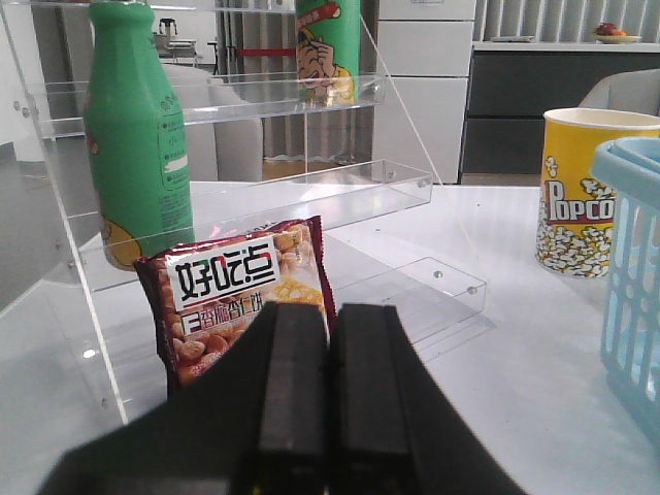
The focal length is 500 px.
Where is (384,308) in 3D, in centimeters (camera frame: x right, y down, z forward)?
(1.2, 1.9, 11.3)

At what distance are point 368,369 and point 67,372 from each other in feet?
1.35

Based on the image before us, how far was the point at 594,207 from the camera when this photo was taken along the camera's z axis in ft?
1.79

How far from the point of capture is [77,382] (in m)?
0.41

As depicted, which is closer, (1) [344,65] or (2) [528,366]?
(2) [528,366]

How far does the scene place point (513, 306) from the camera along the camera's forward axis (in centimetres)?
52.6

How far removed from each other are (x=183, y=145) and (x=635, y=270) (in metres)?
0.33

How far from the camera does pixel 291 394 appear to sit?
82mm

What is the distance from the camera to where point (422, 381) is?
8.7 centimetres

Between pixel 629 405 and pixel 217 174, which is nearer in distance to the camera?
pixel 629 405

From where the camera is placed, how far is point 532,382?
413mm

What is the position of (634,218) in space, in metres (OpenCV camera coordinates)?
(0.205, -0.004, 0.344)

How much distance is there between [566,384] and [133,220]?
1.172 ft

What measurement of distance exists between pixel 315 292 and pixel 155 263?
4.90 inches

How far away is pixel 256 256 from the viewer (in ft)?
1.20

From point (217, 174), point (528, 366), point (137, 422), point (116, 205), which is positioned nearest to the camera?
point (137, 422)

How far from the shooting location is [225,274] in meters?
0.35

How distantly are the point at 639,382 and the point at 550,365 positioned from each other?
8.0 centimetres

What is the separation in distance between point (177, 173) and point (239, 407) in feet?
1.01

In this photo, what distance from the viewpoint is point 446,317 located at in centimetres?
50.5

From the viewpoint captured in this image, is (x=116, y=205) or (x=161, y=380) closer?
(x=116, y=205)

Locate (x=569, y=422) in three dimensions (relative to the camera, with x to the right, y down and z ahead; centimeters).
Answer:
(17.4, 14.4, 37.1)

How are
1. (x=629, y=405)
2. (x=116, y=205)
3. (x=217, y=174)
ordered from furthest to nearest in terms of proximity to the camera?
1. (x=217, y=174)
2. (x=629, y=405)
3. (x=116, y=205)
